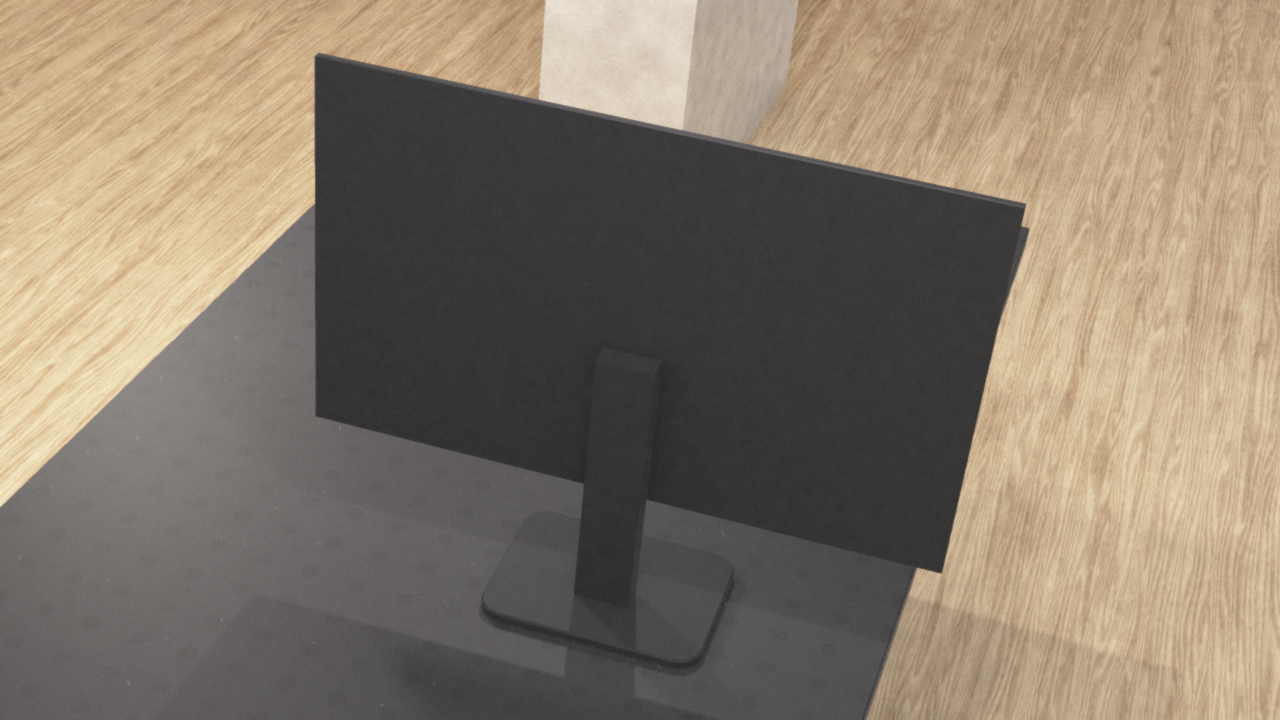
Let me know the depth of the point at (x=665, y=566).
1.91 meters

I'd like the distance from the camera to the point at (x=15, y=233).
3.54 meters

In this picture, how far from the camera is the monitor near (x=649, y=336)?
1.71 meters

Guess how far the point at (x=925, y=438) is from the lens.
1.68 meters

